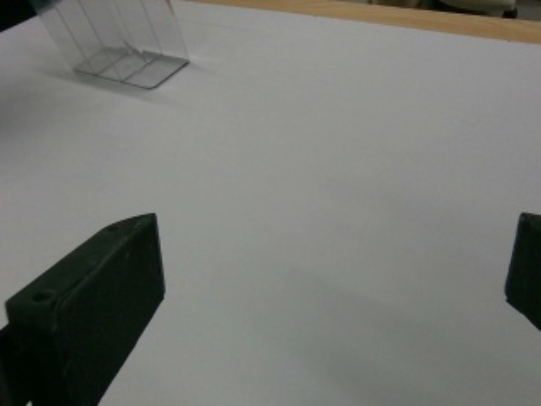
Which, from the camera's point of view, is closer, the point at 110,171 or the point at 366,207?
the point at 366,207

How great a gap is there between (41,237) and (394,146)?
0.238 metres

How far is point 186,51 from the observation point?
371mm

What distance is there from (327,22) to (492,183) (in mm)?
272

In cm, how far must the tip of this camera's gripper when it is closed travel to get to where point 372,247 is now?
9.3

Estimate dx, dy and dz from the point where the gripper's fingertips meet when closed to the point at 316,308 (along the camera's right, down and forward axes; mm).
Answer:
(5, 45, 67)

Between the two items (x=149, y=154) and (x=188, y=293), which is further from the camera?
(x=149, y=154)

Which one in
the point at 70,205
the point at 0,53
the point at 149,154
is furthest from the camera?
the point at 0,53

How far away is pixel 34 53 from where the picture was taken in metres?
0.463

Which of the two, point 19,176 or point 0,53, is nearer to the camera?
point 19,176

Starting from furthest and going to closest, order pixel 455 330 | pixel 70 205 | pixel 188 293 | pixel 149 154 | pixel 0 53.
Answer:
pixel 0 53, pixel 149 154, pixel 70 205, pixel 188 293, pixel 455 330

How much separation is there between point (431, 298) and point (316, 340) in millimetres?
59

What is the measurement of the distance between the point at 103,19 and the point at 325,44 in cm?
19.7

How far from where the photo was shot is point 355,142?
255 mm

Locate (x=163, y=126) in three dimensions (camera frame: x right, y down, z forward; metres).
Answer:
(-0.087, -0.063, 0.309)

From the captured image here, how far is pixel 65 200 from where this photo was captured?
26.6cm

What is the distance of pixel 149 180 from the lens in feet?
0.871

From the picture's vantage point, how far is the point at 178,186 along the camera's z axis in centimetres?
25.6

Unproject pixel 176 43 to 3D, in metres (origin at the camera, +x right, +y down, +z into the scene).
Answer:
(-0.089, -0.152, 0.357)

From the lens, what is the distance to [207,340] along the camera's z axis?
17.8 cm

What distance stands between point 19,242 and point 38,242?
13 millimetres

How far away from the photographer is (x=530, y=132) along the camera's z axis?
0.760ft

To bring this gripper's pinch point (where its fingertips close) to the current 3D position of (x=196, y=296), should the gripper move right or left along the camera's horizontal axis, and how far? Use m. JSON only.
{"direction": "left", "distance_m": 0.056}

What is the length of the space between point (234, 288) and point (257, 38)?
0.299 meters

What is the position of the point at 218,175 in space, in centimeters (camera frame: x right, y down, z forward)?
(-3.5, -1.9, 25.7)

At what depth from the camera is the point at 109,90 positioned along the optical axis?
0.367 m

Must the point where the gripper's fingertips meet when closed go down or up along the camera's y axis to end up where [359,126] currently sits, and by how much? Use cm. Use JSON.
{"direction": "up", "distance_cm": 6.3}
